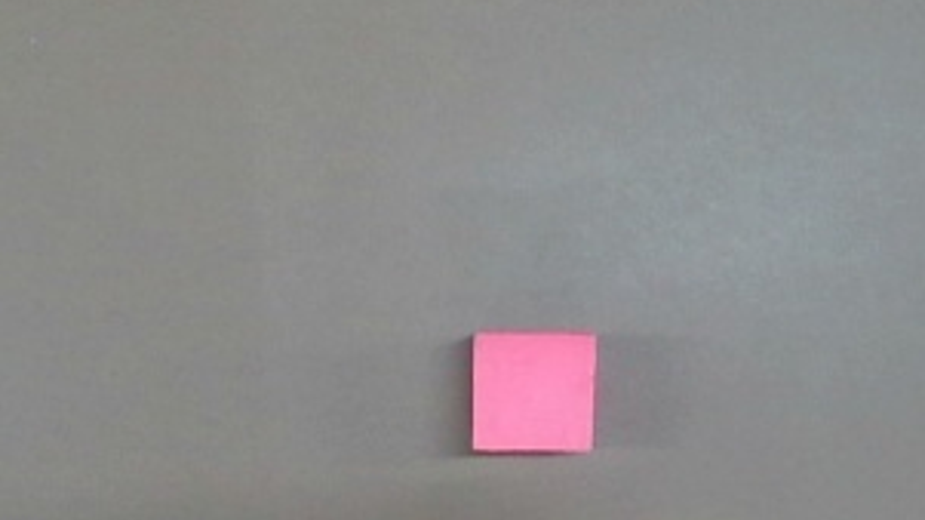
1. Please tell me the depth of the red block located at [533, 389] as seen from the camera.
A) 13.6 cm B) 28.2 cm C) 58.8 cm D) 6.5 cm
C
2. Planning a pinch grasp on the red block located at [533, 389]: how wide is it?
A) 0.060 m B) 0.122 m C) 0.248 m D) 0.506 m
A
